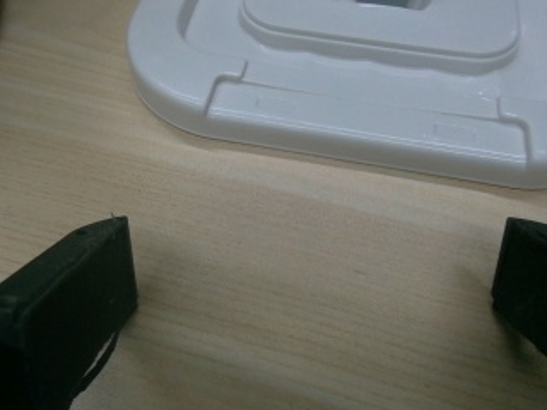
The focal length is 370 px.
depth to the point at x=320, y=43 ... 0.127m
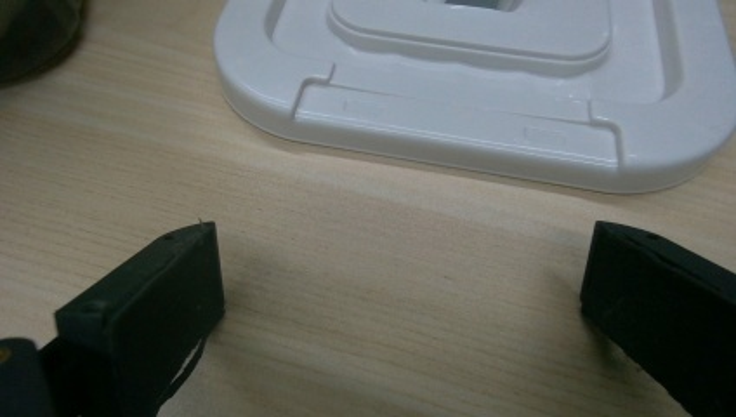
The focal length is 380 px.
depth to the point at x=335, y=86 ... 0.119m
